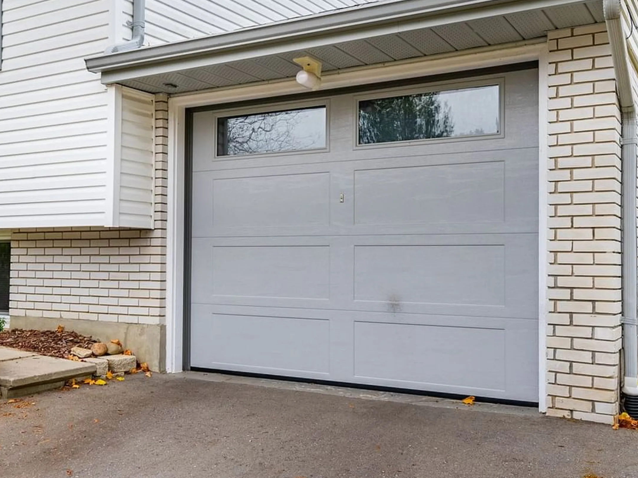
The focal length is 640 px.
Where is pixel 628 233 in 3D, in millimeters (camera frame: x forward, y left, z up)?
(4635, -2102, 40)

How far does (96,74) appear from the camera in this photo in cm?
556

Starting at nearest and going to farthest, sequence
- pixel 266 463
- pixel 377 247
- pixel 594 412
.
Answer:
pixel 266 463
pixel 594 412
pixel 377 247

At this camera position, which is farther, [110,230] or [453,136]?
[110,230]

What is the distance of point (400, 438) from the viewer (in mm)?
4066

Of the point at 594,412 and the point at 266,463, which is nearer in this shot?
the point at 266,463

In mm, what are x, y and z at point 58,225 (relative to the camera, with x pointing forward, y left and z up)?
(5668, 2391, 123)

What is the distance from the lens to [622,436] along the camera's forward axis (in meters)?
4.19

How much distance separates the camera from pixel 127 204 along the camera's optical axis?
560 centimetres

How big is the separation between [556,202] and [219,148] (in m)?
2.95

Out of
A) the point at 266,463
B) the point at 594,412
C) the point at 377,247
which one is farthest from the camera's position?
the point at 377,247

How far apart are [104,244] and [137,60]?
6.13ft

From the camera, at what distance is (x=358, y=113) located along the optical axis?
5393mm

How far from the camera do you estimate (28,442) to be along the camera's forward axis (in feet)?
12.5

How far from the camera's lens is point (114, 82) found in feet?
17.9

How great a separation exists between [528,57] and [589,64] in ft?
1.32

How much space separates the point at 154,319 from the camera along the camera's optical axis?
588 centimetres

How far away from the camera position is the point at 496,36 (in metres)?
4.63

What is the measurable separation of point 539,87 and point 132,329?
159 inches

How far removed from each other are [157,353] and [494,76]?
147 inches

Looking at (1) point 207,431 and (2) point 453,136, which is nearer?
(1) point 207,431

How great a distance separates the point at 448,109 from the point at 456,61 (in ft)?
1.20

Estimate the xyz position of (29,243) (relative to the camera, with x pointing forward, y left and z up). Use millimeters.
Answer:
(6583, 3101, -44)
